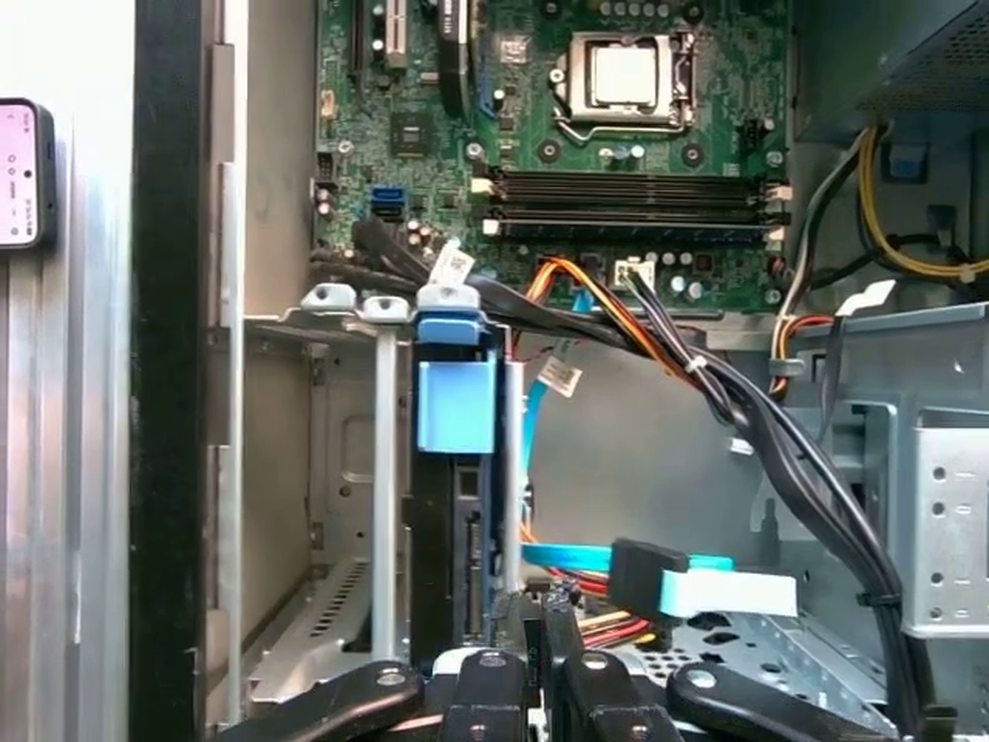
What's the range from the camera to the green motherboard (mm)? The distance between the camera and the green motherboard comes out to 315 millimetres.
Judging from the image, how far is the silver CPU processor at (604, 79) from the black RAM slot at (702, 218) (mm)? The silver CPU processor at (604, 79) and the black RAM slot at (702, 218) are 87 millimetres apart.
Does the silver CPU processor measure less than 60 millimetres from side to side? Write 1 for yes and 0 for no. 1
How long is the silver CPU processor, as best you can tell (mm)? Measured end to end, the silver CPU processor is approximately 73 millimetres.
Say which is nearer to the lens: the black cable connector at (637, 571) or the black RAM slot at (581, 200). In the comparison between the black cable connector at (637, 571) and the black RAM slot at (581, 200), the closer to the camera is the black cable connector.
